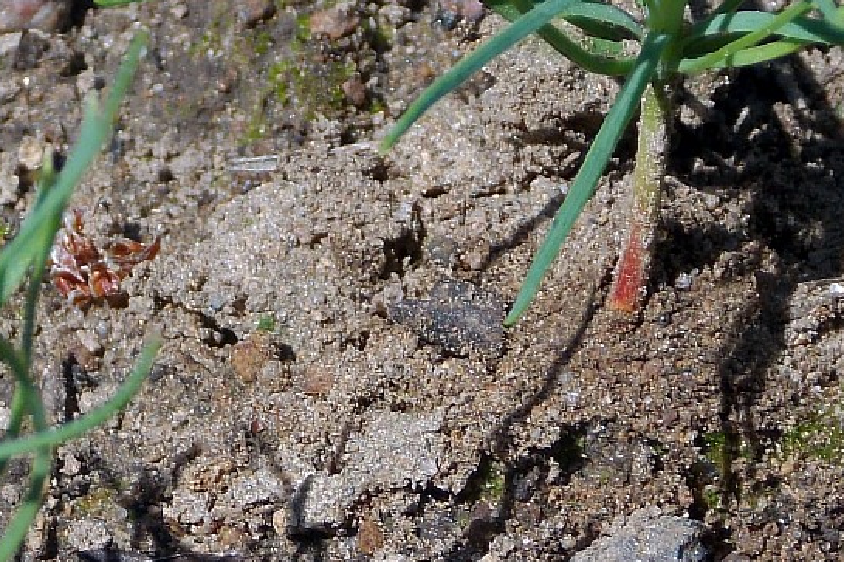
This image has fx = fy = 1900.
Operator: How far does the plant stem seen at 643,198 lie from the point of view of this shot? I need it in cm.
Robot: 18.0 centimeters
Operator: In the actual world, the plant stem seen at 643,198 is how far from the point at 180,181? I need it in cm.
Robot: 5.5 centimeters
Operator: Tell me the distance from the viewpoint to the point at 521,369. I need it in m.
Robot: 0.182 meters
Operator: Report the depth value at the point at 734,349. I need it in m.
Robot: 0.184 meters
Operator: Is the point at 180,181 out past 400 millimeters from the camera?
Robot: no
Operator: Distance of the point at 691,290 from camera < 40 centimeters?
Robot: yes
